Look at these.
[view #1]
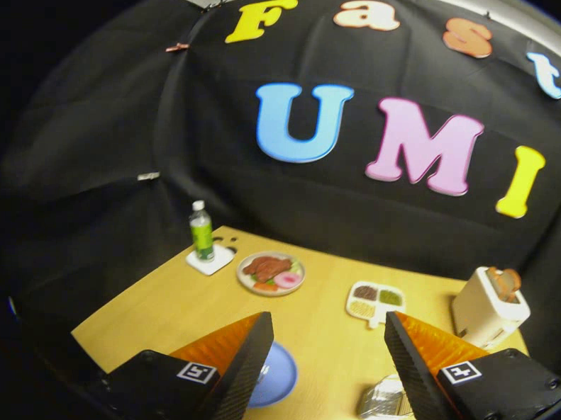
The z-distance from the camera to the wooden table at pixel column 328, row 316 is 52 centimeters.
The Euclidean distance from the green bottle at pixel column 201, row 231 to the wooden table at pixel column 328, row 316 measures 46 centimeters.
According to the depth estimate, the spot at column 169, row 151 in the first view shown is 98 centimeters from the camera.
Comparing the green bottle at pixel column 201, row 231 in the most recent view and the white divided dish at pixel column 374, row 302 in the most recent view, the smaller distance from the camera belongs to the white divided dish.
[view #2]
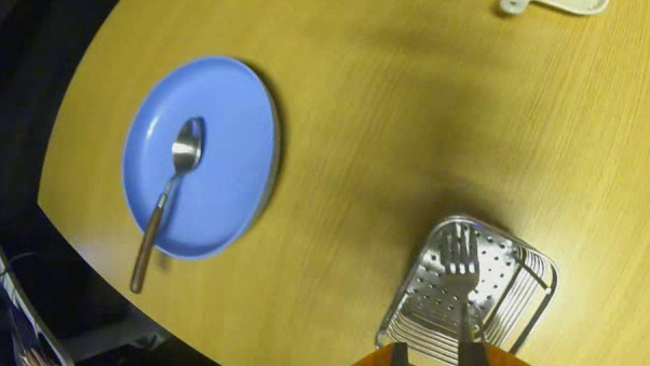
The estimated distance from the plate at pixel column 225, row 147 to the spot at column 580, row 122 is 31 centimeters.
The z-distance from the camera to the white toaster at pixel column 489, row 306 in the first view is 30 centimeters.
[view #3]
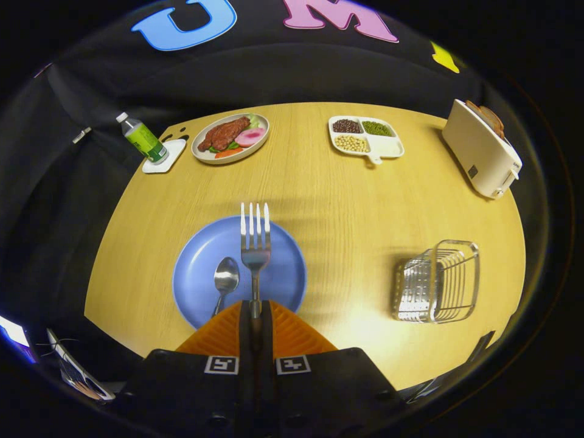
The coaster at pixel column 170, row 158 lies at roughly 47 centimeters from the camera.
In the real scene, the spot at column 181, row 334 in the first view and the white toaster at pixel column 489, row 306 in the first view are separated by 70 centimeters, point to point.
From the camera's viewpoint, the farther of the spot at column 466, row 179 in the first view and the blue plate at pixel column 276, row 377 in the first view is the spot at column 466, row 179 in the first view.
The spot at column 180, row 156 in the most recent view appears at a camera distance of 47 centimeters.
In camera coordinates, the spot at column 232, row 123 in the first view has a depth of 83 centimeters.
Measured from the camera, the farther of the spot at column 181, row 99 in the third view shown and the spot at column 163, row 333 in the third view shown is the spot at column 181, row 99 in the third view shown.
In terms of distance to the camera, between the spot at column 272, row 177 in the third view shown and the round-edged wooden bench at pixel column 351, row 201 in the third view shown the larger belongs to the spot at column 272, row 177 in the third view shown.
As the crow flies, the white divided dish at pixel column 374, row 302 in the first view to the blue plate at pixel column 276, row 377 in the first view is 35 centimeters.
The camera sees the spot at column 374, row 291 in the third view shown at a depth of 24 centimeters.
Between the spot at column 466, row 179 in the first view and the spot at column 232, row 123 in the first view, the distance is 87 centimeters.
